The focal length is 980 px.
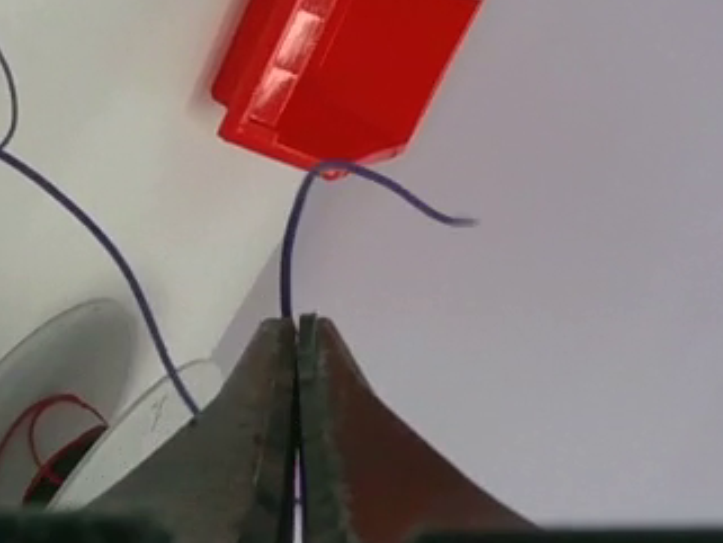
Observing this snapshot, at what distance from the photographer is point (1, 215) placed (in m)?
0.39

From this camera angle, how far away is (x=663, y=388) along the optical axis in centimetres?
74.7

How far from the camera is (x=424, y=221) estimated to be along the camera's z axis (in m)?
0.79

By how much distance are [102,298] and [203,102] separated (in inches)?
4.71

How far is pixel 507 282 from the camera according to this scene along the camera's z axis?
0.77 metres

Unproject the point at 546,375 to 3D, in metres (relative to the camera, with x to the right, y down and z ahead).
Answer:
(0.140, 0.078, 0.758)

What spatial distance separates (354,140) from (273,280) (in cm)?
25.3

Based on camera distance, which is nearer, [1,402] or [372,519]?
[372,519]

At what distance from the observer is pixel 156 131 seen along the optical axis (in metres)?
0.48

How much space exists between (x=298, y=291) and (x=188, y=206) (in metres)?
0.23

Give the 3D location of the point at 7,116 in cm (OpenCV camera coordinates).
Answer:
(-13.4, -5.9, 35.8)

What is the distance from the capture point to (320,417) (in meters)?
0.10

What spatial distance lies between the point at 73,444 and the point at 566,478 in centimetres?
37.4

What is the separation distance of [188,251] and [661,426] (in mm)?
380

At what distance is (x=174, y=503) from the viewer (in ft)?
0.25

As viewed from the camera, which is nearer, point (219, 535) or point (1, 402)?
point (219, 535)

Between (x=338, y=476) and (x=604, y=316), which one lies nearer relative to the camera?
(x=338, y=476)

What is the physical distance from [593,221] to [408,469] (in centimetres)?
70.7

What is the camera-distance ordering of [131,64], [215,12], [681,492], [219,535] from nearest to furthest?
1. [219,535]
2. [131,64]
3. [215,12]
4. [681,492]

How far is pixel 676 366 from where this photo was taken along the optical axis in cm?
74.8

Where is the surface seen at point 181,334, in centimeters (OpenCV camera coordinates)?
(-12.7, 4.4, 67.8)

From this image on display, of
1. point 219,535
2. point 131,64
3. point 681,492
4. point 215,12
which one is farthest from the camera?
point 681,492

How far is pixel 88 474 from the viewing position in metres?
0.45
